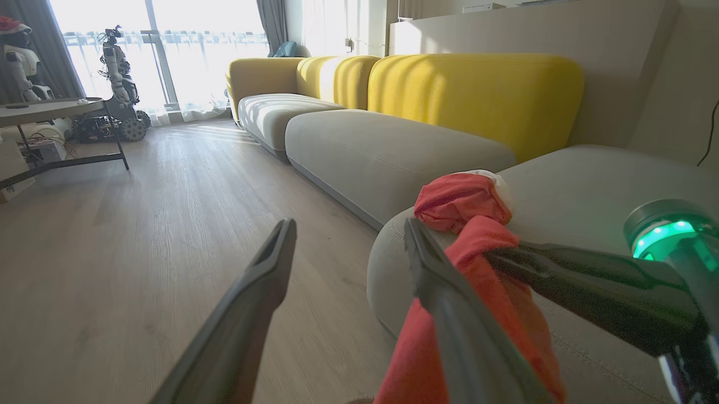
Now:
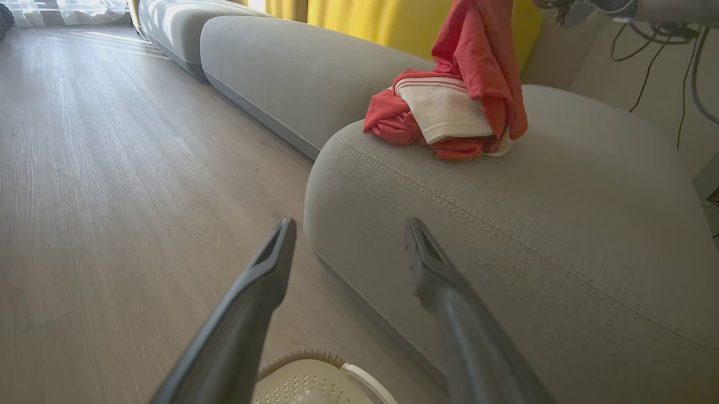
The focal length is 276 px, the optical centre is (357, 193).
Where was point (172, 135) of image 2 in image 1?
[265, 211]
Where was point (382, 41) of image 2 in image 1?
[432, 121]
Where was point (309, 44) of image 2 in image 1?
[369, 136]
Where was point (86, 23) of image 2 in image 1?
[199, 119]
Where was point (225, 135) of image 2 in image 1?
[304, 209]
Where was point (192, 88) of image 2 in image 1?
[278, 169]
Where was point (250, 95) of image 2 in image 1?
[323, 176]
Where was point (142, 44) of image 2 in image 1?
[240, 133]
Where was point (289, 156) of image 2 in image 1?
[354, 226]
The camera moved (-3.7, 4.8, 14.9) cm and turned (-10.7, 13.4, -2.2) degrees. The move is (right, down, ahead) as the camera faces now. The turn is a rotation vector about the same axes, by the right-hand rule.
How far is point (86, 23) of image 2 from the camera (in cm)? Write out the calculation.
Match in image 1: (199, 119)
Lens distortion: too large to triangulate
Estimated depth ≈ 235.6 cm
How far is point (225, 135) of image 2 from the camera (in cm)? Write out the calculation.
Match in image 1: (304, 209)
Lens distortion: small
Corrected for the turn = (304, 209) rotated by (10.7, -13.4, 2.2) degrees = (232, 153)
Disparity in y = 153 − 135 = 18 px
Pixels from centre = 153 − 193 = -40 px
Depth = (focal length × move down − pixels from centre × move ahead) ÷ disparity = (276 × 4.8 − (-40) × 14.9) ÷ 18 = (1324.8 − (-596)) ÷ 18 = 1920.8 ÷ 18 = 106.7 cm
